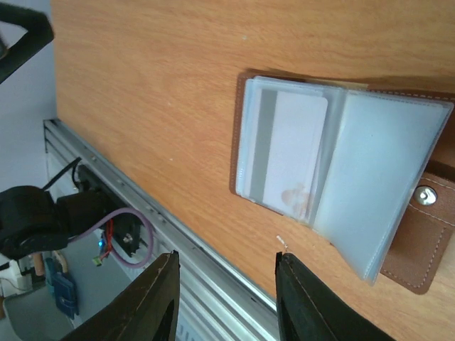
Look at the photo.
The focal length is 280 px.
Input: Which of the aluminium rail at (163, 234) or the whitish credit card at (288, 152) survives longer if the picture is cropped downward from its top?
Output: The aluminium rail.
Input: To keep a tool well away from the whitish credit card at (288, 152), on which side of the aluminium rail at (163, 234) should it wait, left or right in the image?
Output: Left.
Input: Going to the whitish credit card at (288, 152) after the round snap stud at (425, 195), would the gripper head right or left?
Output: Left.
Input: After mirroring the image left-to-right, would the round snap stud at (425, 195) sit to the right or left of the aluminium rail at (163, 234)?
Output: Left.
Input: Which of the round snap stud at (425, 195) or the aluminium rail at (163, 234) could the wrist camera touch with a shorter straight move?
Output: The round snap stud.
